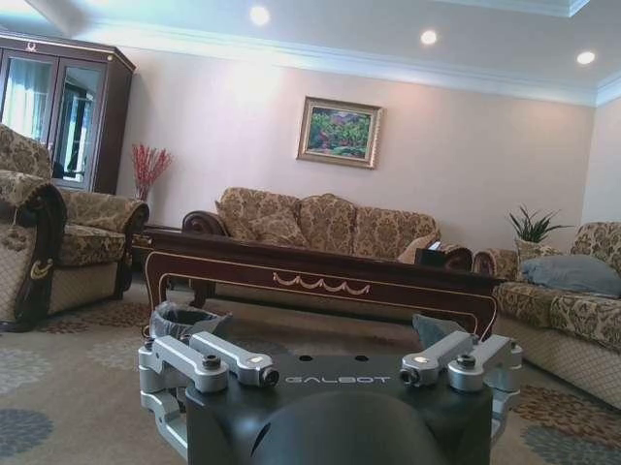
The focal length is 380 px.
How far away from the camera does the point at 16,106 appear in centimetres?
354.4

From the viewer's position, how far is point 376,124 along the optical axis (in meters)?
3.858

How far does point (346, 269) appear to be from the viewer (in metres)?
1.778

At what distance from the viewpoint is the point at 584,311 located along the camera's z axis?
1705mm

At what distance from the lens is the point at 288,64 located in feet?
12.727

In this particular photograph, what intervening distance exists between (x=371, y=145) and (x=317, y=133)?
1.828ft

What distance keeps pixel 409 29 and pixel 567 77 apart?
1.776m

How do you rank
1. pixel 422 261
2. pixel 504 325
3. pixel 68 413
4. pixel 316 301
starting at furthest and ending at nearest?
pixel 316 301
pixel 504 325
pixel 422 261
pixel 68 413

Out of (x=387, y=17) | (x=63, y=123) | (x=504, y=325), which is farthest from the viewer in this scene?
(x=63, y=123)

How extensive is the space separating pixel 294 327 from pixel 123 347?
3.448 feet

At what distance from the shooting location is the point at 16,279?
62.04 inches

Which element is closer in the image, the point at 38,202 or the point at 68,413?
the point at 68,413

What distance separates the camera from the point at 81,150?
357.5 centimetres

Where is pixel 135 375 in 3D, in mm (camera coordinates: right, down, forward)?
(-612, 503, 1353)

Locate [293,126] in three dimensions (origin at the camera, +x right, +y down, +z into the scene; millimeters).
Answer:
(-131, -1110, 3880)

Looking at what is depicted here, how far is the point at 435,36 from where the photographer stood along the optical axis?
339.5 centimetres

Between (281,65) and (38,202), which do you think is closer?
(38,202)

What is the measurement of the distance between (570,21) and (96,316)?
392.9cm

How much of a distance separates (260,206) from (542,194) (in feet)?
9.416

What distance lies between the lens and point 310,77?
388.0cm

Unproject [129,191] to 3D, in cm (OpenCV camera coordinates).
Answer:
(-178.5, -44.4, 382.9)

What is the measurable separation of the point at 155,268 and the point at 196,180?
7.396 ft

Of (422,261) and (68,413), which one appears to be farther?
(422,261)
